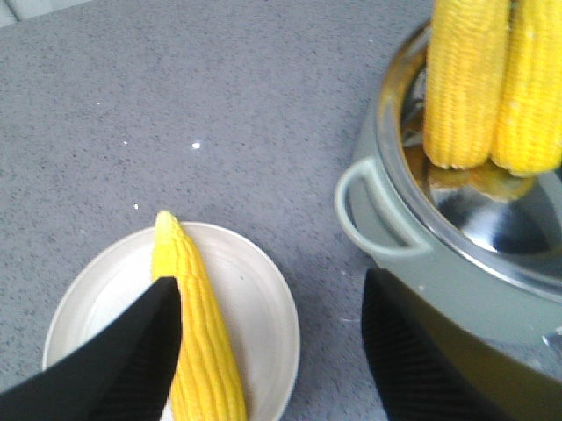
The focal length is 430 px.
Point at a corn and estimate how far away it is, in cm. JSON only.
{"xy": [467, 50], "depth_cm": 28.1}
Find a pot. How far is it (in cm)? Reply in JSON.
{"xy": [477, 250], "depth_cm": 24.7}
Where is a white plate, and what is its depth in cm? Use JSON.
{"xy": [255, 297], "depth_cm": 36.4}
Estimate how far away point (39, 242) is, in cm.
41.3
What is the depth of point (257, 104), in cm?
46.5
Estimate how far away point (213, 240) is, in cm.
37.7
